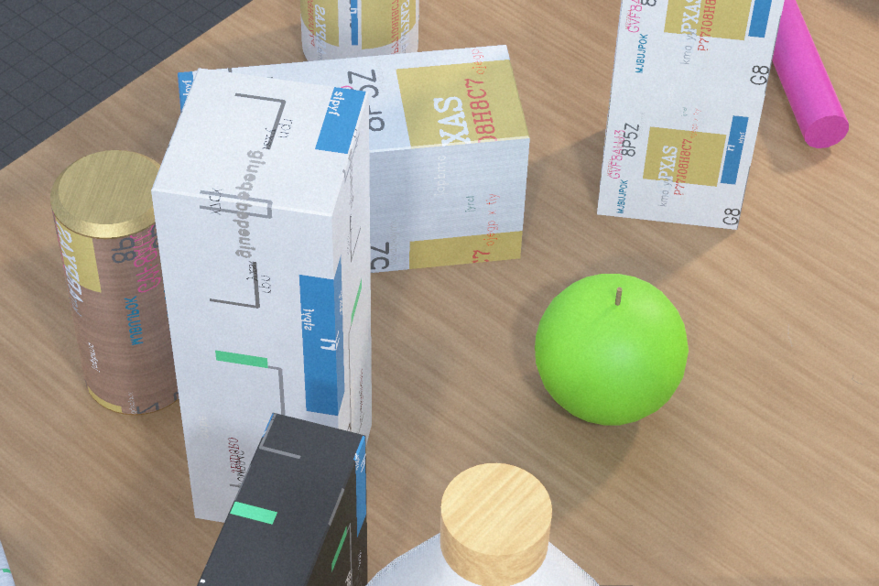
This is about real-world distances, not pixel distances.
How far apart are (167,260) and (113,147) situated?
1.010 ft

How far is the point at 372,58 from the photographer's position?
96.1cm

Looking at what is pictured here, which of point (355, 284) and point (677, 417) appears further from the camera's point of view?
point (677, 417)

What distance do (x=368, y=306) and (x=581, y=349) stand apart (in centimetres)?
10.4

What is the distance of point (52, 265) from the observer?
3.232ft

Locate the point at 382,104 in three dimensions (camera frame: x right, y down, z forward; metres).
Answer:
(-0.028, -0.092, 0.940)

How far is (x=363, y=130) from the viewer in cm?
76.0

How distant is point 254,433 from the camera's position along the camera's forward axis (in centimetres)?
82.6

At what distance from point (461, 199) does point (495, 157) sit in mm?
31

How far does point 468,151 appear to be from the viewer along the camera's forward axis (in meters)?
0.93

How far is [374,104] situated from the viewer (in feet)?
3.08

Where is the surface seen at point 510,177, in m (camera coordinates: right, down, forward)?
(0.035, -0.057, 0.947)

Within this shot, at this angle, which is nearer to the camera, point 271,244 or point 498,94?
point 271,244

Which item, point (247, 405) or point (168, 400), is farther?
point (168, 400)

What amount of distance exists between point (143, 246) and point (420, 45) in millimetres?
315

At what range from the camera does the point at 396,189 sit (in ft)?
3.09

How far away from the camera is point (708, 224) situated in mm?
1010

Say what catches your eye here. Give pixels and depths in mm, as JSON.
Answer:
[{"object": "box", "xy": [265, 267], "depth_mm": 742}]
